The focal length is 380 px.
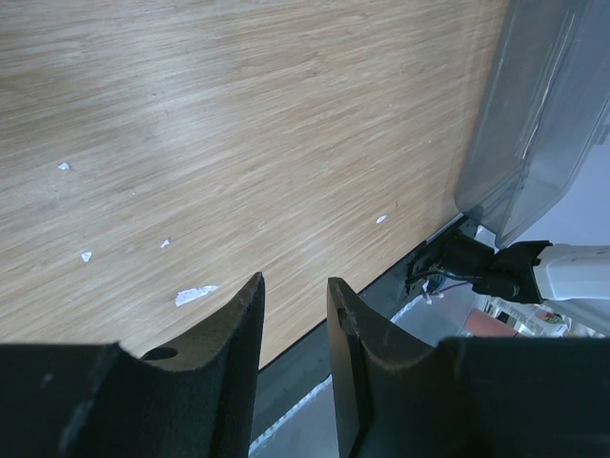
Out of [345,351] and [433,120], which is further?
[433,120]

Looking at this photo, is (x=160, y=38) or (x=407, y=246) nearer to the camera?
(x=160, y=38)

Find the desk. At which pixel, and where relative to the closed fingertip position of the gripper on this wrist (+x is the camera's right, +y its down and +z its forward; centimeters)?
(238, 115), offset (-3.9, -9.2, 8.9)

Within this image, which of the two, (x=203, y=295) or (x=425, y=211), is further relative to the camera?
(x=425, y=211)

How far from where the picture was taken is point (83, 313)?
223 millimetres

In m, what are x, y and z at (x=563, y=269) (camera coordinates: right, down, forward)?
(0.310, 0.046, 0.445)

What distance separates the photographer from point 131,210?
216mm

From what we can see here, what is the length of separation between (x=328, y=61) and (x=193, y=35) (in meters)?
0.106

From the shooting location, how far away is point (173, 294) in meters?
0.265

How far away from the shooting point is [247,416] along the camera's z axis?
3.75 inches

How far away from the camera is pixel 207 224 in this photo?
0.259 meters

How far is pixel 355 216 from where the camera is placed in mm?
385

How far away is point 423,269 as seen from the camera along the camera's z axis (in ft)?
1.819

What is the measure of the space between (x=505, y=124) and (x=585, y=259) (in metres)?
0.218

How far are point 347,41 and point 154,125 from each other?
15.6cm

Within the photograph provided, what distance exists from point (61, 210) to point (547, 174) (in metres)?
0.714

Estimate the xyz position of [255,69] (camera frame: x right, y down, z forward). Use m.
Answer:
(-0.031, -0.101, 0.232)

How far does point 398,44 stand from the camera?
31.4 centimetres
